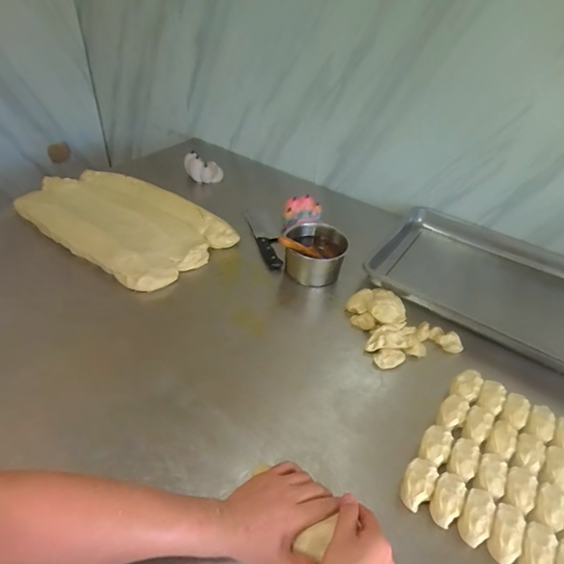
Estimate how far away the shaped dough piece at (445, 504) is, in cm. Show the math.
Edges: (457, 475), (439, 527)
Actual size ≈ 8.1 cm
Apparent size = √((457 - 439)² + (527 - 475)²) = 55 px
Focal length ≈ 380 px
Distance from the camera = focal length × actual size / apparent size = 380 × 8.1 / 55 = 56.0 cm
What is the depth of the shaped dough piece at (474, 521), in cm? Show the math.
Edges: (487, 491), (468, 546)
Actual size ≈ 8.2 cm
Apparent size = √((487 - 468)² + (546 - 491)²) = 58 px
Distance from the camera = focal length × actual size / apparent size = 380 × 8.2 / 58 = 53.7 cm
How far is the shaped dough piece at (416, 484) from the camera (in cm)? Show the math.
Edges: (426, 459), (409, 510)
Actual size ≈ 8.1 cm
Apparent size = √((426 - 409)² + (510 - 459)²) = 54 px
Distance from the camera = focal length × actual size / apparent size = 380 × 8.1 / 54 = 57.0 cm
